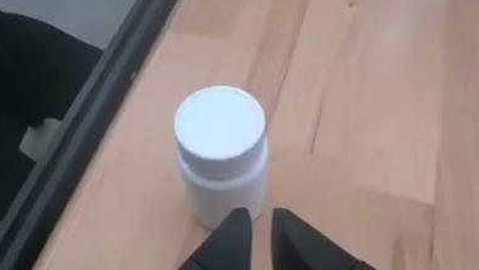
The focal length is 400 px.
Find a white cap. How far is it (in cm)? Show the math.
Pixel: (218, 118)
Edges: (175, 133), (264, 133)
Span in the image = 264 − 175 = 89 px
Real span ≈ 3.5 cm
Distance = focal length × real span / span in the image = 400 × 3.5 / 89 = 15.7 cm
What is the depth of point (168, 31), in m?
0.30
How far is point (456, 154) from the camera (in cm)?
22.6
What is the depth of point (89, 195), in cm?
23.1
